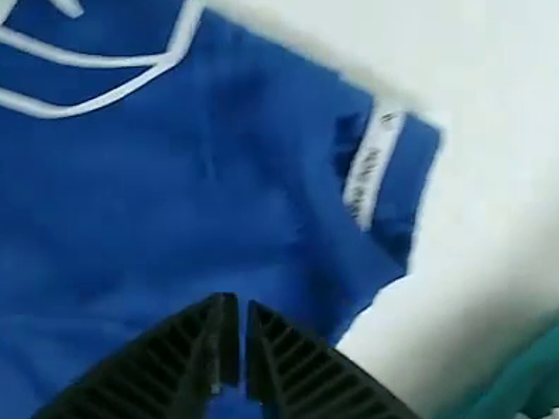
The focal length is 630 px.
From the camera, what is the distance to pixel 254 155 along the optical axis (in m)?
0.225

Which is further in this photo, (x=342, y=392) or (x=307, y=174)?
(x=307, y=174)

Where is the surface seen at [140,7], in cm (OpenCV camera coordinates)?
(-4.6, -6.7, 21.4)

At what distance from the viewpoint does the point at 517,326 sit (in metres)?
0.255

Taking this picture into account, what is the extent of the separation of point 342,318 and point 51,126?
125 millimetres

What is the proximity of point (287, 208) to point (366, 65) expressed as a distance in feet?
0.190

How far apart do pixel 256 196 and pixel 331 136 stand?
0.114 ft

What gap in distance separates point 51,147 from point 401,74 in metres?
0.126

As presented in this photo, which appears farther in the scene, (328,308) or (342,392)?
(328,308)

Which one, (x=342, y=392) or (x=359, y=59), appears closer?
(x=342, y=392)

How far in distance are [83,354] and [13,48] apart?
0.112 meters

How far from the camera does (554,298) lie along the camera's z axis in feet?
0.832

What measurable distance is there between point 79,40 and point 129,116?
2.9cm

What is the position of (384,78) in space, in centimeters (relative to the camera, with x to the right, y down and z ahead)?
(3.7, -4.7, 22.9)

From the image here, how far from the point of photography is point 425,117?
0.233 meters

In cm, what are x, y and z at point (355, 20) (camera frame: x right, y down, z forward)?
(2.6, -6.6, 22.4)

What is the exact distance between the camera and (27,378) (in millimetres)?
239

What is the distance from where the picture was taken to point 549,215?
0.807ft

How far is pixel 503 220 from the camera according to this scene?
0.802 ft

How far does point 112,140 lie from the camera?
0.223m

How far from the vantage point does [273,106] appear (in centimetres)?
21.6
